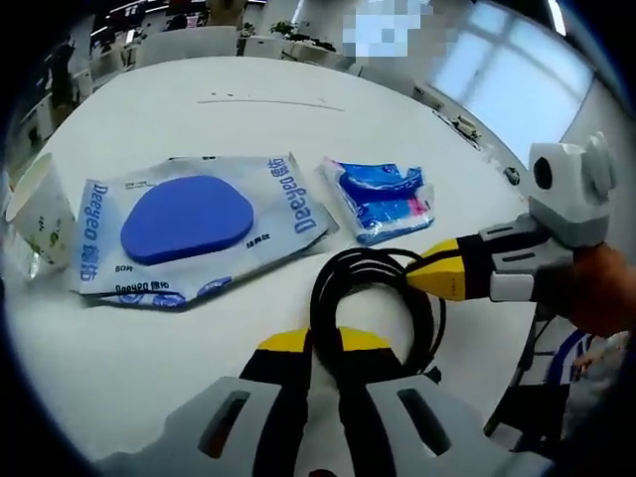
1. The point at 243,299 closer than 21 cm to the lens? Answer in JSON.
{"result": true}
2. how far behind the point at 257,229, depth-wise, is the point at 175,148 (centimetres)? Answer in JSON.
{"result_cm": 2.8}
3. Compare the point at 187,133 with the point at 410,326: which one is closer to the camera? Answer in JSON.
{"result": "point at 410,326"}
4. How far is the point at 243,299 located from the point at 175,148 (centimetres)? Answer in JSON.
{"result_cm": 19.1}
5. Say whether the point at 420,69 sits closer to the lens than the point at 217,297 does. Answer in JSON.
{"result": false}
